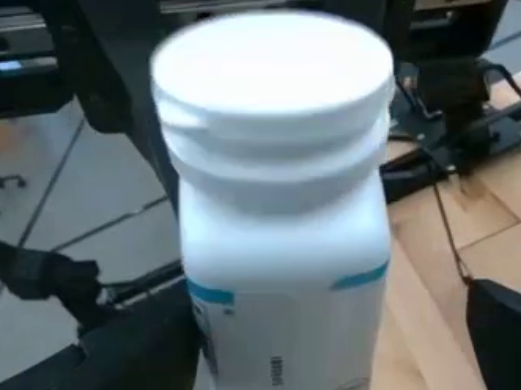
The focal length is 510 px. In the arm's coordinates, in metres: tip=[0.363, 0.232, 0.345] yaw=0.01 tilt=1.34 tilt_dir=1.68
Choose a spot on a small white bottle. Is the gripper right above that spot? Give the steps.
Small white bottle: pixel (271, 79)
Where the gripper would land: (343, 300)
Offset right in the image: about 0.009 m (measured in the arm's xy plane; from this camera angle, the point appears left of the landing spot)
Offset up in the image: about -0.009 m (measured in the arm's xy plane; from this camera angle, the point appears above the landing spot)
Image right, in the arm's axes = (cos(yaw), sin(yaw)) = (cos(0.01), sin(0.01)) = (1.000, 0.010)
Image up, in the arm's axes = (-sin(yaw), cos(yaw)) = (-0.010, 1.000)
Move = offset right * image right + offset up * image up = 0.009 * (1.000, 0.010) + (-0.009) * (-0.010, 1.000) = (0.009, -0.009) m
New position = tip + move = (0.363, 0.232) + (0.009, -0.009) = (0.372, 0.223) m
Length of the move = sqrt(0.009^2 + (-0.009)^2) = 0.013 m
Lined up (within 0.02 m)? 0.013 < 0.02, so yes
